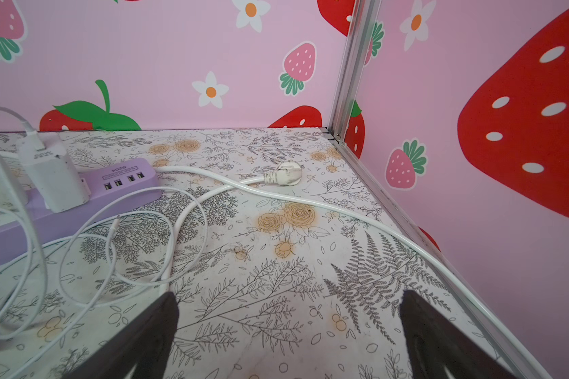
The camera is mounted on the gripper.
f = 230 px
Prompt: Is the horizontal gap from the purple power strip at 123,185 to the left edge bigger than half the image width?
Response: no

Prompt: If this image were spun half a turn, would the gripper appear left of the purple power strip at 123,185?
Response: yes

